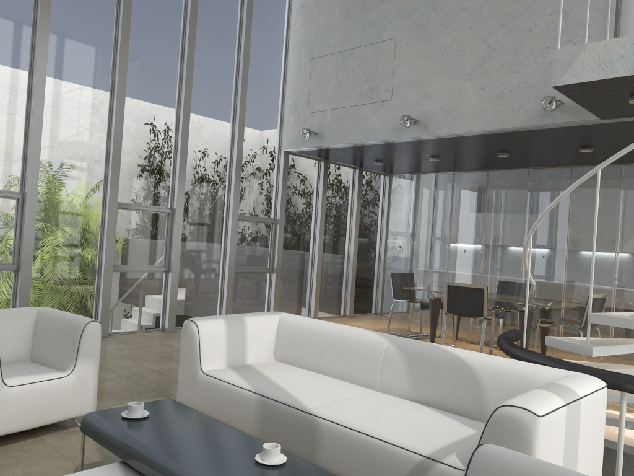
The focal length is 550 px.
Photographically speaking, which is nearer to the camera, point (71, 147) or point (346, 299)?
point (71, 147)

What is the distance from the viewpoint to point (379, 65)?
7303 millimetres

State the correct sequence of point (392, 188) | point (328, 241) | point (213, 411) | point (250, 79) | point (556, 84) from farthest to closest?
point (392, 188)
point (328, 241)
point (250, 79)
point (556, 84)
point (213, 411)

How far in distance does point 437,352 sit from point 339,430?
0.84 m

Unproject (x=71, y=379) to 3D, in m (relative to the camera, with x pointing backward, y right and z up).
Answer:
(-3.46, -1.55, -0.89)

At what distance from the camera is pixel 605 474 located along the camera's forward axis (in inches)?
232

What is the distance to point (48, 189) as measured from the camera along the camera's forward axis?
6137 mm

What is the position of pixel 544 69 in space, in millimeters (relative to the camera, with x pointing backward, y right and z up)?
(-5766, 2389, 1772)

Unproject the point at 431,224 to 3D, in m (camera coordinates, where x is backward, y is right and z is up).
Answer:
(-9.81, 2.04, 0.25)

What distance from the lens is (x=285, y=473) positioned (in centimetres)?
217

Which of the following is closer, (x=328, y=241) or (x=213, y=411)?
(x=213, y=411)

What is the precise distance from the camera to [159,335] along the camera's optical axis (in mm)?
6910

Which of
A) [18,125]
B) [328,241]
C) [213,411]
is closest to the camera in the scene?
[213,411]

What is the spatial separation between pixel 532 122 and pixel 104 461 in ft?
16.6

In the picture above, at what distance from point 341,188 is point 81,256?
4682 mm

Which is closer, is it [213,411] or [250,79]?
[213,411]

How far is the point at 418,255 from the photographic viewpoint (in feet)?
32.6

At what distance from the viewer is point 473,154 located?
7.77 m

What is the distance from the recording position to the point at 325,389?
346 cm

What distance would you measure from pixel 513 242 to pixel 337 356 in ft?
19.1

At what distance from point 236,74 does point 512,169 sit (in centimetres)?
457

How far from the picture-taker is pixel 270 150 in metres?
8.46

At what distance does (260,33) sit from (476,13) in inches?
130
